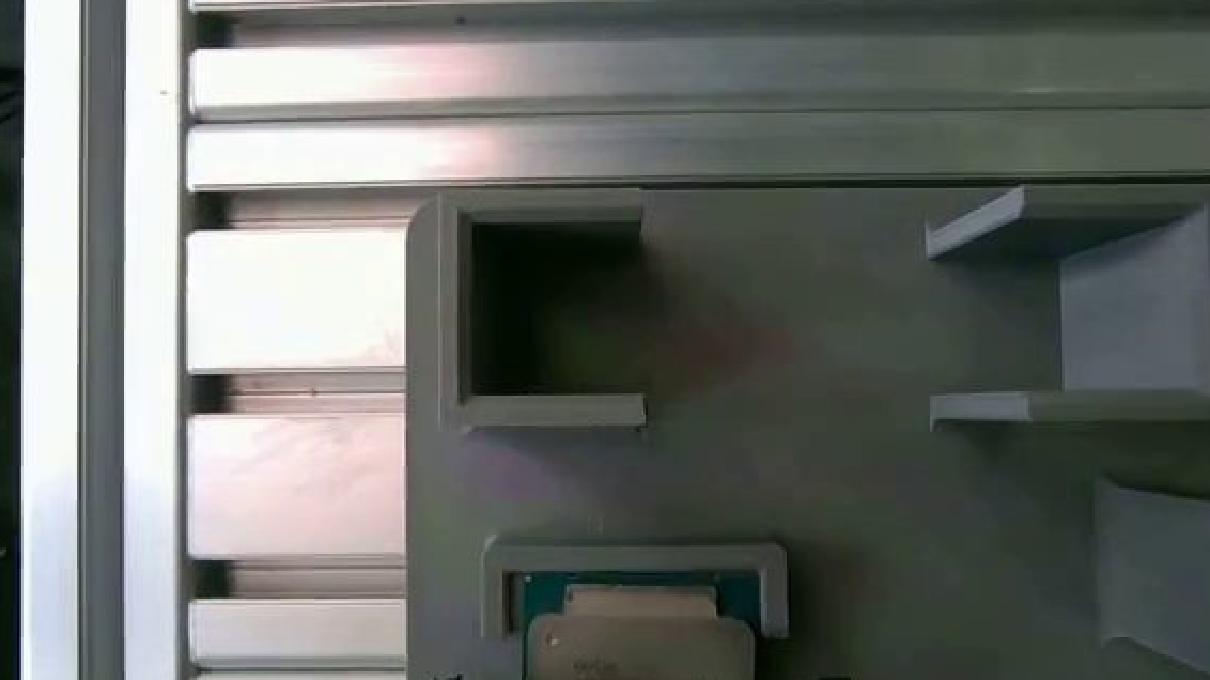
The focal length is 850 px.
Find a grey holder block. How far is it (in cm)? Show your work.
Pixel: (1136, 251)
Endpoints: (1076, 186), (1080, 419)
Span in the image = √((1080 − 1076)² + (419 − 186)²) = 233 px
Real span ≈ 3.8 cm
Distance = focal length × real span / span in the image = 850 × 3.8 / 233 = 13.9 cm
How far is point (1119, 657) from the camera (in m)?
0.171
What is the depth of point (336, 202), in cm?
18.5
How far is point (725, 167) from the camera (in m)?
0.181
